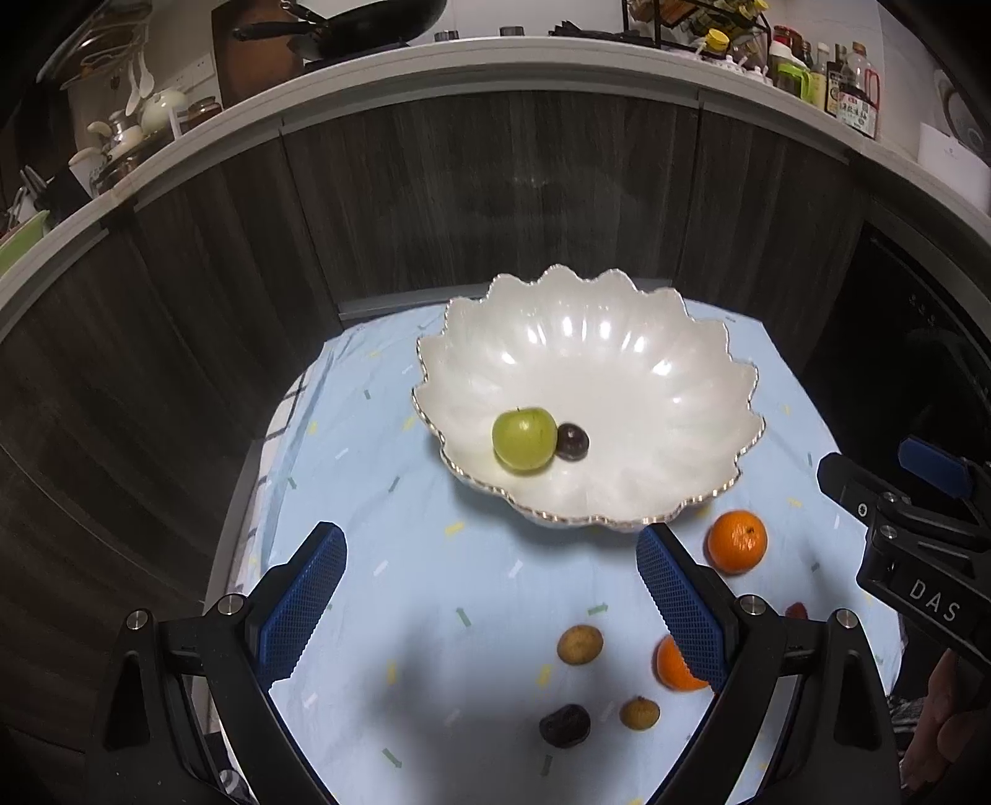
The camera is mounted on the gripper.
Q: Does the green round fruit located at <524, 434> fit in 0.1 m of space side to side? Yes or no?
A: Yes
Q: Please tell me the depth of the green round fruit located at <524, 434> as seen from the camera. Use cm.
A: 26.5
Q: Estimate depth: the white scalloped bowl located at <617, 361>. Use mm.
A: 364
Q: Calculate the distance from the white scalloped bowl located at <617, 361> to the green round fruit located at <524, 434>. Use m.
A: 0.159
